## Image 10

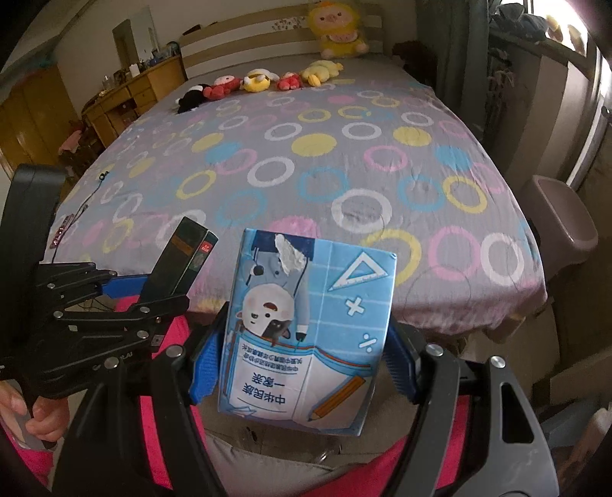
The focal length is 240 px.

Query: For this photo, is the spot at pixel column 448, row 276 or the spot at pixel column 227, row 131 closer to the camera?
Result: The spot at pixel column 448, row 276
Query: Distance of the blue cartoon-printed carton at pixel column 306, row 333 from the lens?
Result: 0.073 m
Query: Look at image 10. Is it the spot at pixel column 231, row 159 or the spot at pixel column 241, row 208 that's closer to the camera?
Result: The spot at pixel column 241, row 208
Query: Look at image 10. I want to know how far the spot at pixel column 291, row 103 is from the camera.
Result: 0.659 m
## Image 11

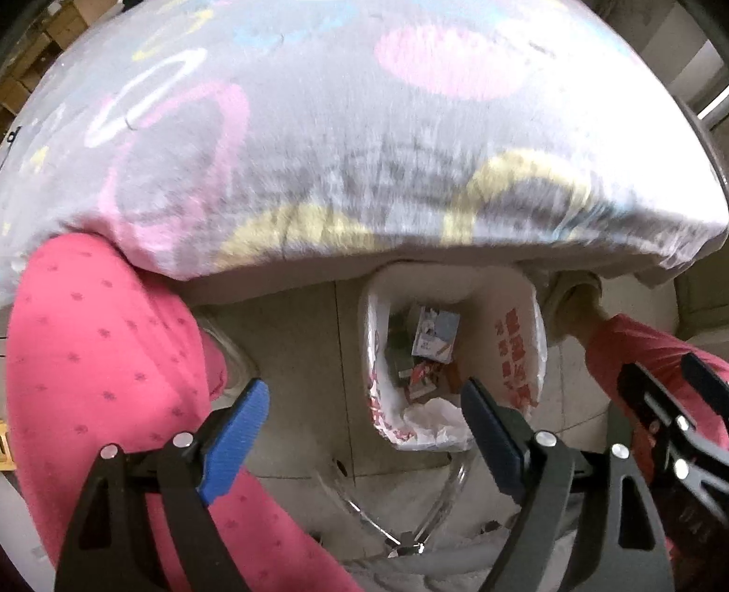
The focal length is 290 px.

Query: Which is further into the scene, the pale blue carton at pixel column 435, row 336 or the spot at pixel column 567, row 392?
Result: The spot at pixel column 567, row 392
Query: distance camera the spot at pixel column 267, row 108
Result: 0.116 m
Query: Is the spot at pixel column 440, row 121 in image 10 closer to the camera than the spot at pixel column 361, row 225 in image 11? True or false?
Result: False
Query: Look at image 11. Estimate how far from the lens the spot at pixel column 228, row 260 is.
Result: 0.126 m
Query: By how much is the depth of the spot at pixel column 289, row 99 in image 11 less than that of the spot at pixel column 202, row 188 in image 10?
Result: 0.295 m
